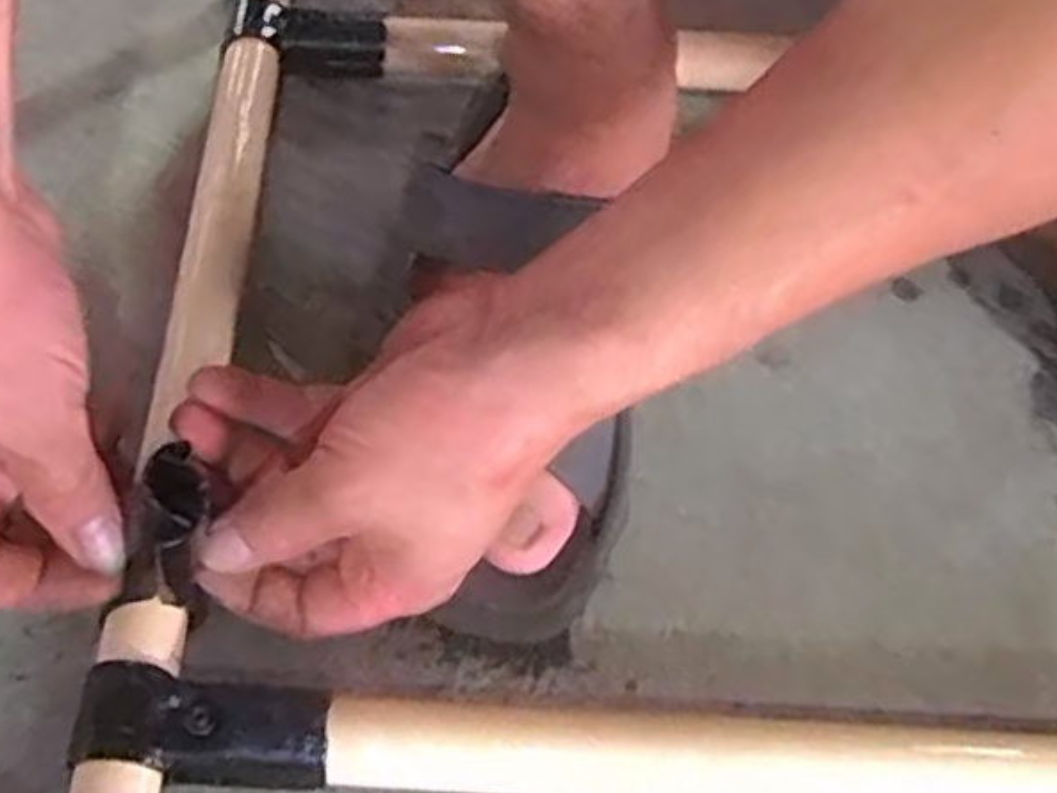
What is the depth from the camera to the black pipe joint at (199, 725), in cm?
37.2
